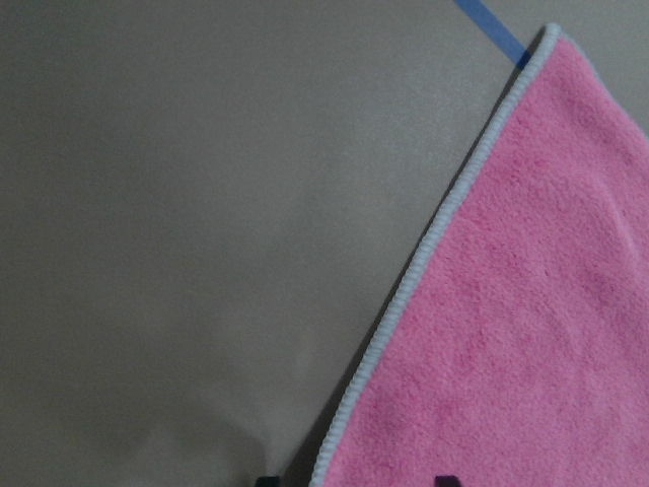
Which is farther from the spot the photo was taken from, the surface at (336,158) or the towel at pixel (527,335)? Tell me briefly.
The towel at pixel (527,335), I'd say.
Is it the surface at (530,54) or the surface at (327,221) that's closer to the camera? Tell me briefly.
It's the surface at (327,221).
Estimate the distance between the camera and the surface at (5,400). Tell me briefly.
Its depth is about 5.2 in.
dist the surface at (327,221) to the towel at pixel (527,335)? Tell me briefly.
It's about 4.0 in.
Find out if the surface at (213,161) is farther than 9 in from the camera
no
